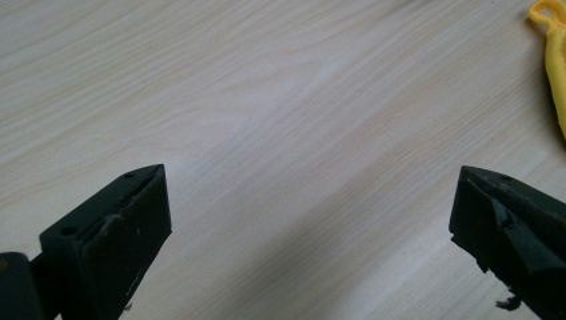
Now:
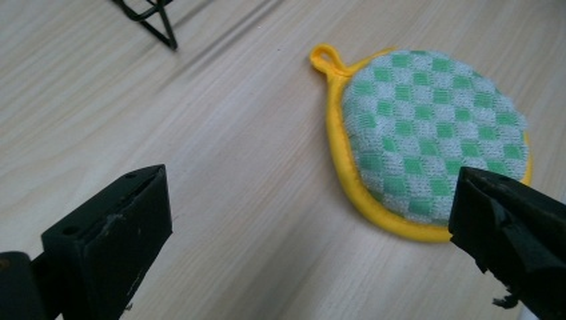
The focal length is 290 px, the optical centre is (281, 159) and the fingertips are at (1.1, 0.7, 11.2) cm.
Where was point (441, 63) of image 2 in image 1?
out of view
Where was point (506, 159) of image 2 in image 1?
out of view
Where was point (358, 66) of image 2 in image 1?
out of view
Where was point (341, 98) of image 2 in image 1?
[564, 46]
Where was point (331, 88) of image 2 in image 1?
[554, 38]
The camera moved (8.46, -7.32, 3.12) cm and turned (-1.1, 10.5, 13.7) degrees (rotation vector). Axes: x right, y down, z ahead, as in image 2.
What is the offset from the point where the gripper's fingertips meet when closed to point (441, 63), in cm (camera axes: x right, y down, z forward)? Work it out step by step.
In image 1: out of view, so can't triangulate
Depth by eye ≈ 17.3 cm
Right of the camera = (x - centre x) · depth / focal length = (441 - 281) · 17.3 / 290 = 9.5 cm
Down from the camera = (y - centre y) · depth / focal length = (63 - 159) · 17.3 / 290 = -5.7 cm
From the fingertips = (right, down, depth) - fingertips = (9.5, -5.7, 17.3) - (1.1, 0.7, 11.2) = (8.4, -6.4, 6.1) cm
Between the fingers? no
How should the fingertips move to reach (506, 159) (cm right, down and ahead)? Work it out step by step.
In image 1: out of view, so can't triangulate
Depth by eye ≈ 15.1 cm
Right of the camera ≈ 11.9 cm
Down from the camera ≈ 0.0 cm
From the fingertips = (right, down, depth) - fingertips = (11.9, 0.0, 15.1) - (1.1, 0.7, 11.2) = (10.8, -0.7, 3.9) cm
Between the fingers? no
